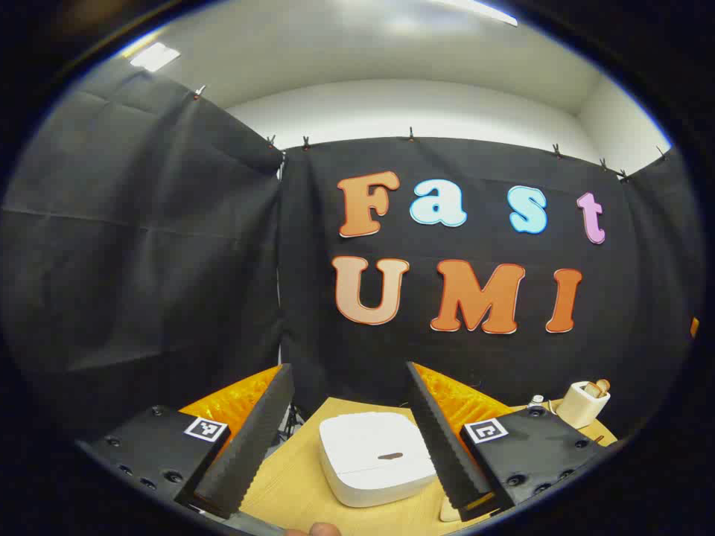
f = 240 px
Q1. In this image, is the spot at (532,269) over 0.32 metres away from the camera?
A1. Yes

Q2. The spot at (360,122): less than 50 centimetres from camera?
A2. No

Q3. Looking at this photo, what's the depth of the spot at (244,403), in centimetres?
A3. 8.1

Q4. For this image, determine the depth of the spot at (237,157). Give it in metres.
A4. 0.812

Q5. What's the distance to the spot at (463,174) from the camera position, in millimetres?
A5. 908

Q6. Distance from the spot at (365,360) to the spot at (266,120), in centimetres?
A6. 166.4

